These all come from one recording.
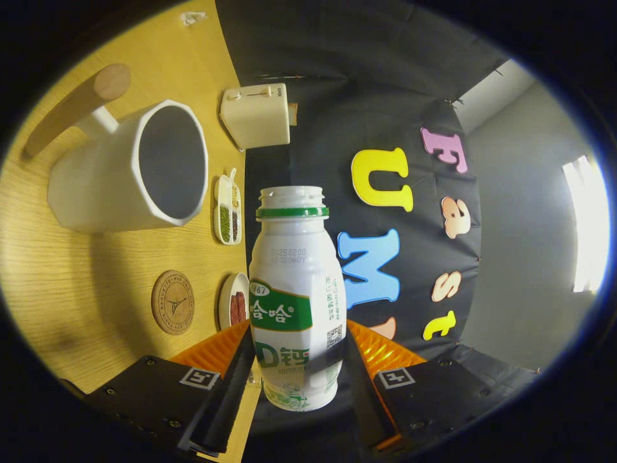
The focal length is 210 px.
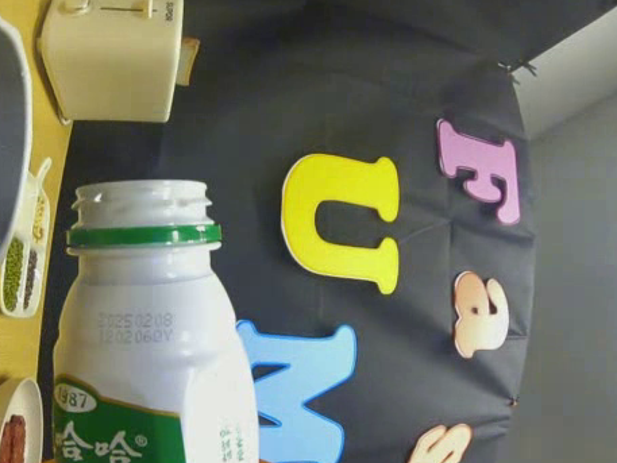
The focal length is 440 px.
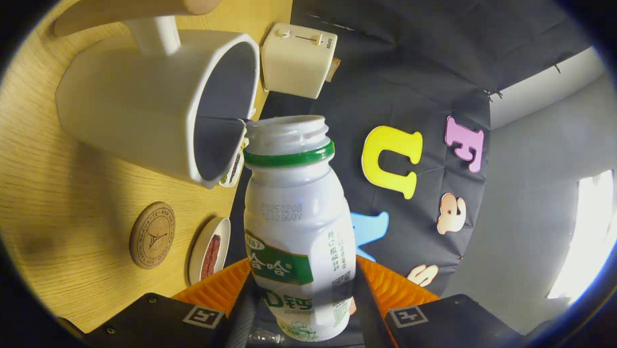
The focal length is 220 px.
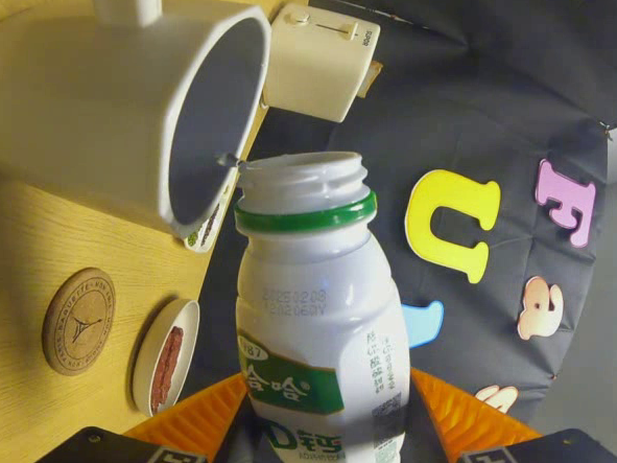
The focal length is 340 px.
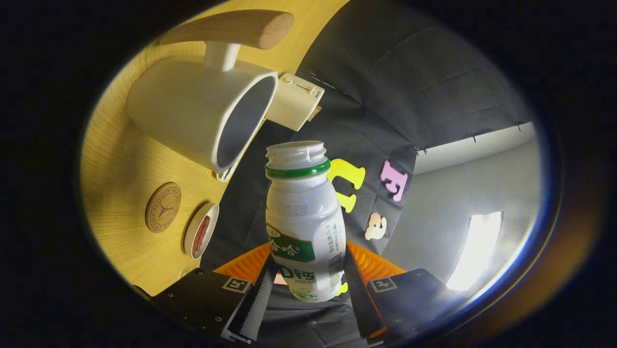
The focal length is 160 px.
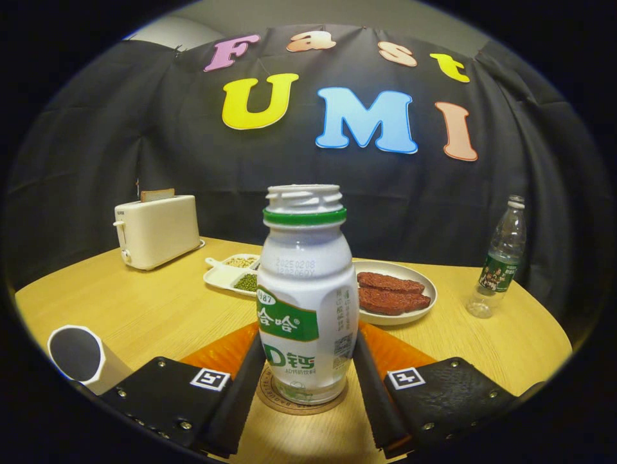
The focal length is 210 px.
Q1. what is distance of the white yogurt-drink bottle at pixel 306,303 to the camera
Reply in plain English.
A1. I'd estimate 8 centimeters.

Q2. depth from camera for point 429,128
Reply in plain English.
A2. Around 60 centimeters.

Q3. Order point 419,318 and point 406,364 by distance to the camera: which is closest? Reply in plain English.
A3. Point 406,364 is the nearer one.

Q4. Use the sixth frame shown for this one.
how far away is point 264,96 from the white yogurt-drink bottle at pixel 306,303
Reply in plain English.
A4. It comes to 97 centimeters.

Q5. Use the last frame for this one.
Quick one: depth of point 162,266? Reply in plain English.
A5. That's 44 centimeters.

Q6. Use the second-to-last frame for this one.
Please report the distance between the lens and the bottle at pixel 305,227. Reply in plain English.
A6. Close to 8 centimeters.

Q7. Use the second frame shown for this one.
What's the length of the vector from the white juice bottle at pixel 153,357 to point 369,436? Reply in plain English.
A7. That's roughly 106 centimeters.

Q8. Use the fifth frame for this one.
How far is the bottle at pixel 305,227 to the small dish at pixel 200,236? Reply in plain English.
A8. 41 centimeters or so.

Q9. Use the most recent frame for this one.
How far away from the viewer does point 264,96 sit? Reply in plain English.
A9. Point 264,96 sits about 72 centimeters away.

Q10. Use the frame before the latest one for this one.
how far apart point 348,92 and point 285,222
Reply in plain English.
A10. That's roughly 139 centimeters.

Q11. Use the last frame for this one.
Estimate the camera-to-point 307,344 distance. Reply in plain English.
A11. Somewhere near 9 centimeters.

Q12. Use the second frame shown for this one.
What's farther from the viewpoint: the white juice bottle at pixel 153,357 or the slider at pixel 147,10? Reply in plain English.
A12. Farther: the slider

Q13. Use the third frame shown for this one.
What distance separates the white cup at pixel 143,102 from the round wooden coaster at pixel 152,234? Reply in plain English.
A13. I'd say 24 centimeters.

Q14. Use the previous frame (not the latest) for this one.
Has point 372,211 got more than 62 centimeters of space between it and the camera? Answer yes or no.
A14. yes

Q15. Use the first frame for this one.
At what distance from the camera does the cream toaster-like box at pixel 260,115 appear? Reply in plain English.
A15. The depth is 49 centimeters.

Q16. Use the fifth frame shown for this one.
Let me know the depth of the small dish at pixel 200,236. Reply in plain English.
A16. Its depth is about 33 centimeters.

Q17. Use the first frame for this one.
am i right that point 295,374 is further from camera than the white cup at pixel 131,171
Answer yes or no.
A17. yes

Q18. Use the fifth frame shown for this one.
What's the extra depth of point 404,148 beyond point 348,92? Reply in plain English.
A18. I'd say 35 centimeters.

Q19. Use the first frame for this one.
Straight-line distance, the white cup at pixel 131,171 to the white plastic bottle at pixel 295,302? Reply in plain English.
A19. The distance is about 10 centimeters.

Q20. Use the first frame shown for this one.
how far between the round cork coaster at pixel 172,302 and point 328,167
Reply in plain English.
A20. Looks like 90 centimeters.

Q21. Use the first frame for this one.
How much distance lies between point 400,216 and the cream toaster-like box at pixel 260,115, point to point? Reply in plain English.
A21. ~80 centimeters

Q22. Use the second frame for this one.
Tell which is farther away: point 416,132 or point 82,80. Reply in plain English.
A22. My answer is point 416,132.

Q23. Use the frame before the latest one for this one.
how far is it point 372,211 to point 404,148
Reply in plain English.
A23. My estimate is 90 centimeters.

